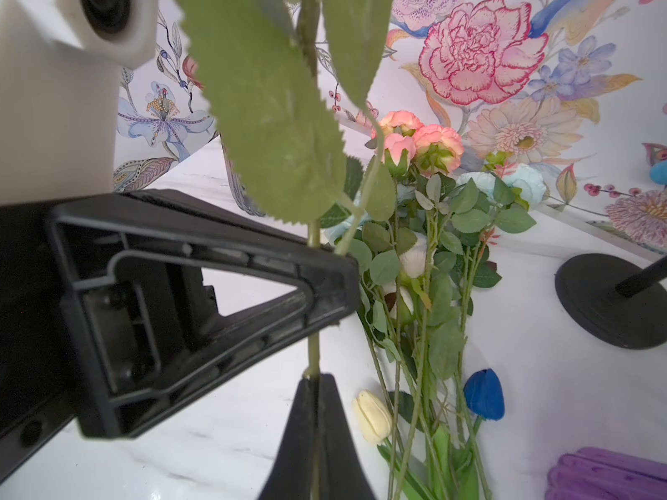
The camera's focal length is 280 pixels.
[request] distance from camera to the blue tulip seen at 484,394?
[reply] 11.5 in
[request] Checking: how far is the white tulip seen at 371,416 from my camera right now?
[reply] 11.1 in
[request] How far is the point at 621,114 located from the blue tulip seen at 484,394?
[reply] 13.6 in
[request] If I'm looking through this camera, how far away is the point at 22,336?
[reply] 2.5 in
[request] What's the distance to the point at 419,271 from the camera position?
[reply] 13.2 in
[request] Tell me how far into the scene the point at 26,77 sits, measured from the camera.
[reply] 2.3 in
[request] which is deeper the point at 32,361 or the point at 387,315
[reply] The point at 387,315
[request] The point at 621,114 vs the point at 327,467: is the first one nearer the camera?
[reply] No
